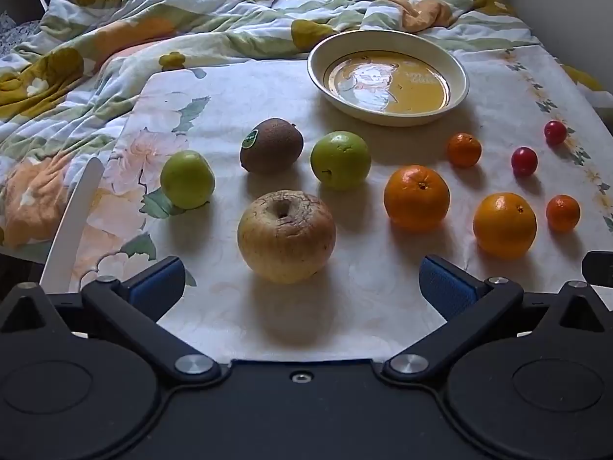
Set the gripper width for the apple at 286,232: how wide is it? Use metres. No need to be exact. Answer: 0.07 metres
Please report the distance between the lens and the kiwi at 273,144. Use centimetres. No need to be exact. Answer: 33 centimetres
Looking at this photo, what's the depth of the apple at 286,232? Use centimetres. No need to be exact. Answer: 24 centimetres
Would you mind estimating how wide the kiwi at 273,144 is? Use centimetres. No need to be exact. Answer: 6 centimetres
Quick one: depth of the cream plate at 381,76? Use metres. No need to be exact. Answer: 0.45 metres
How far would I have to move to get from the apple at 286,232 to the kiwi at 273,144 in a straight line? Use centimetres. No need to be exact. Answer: 11 centimetres
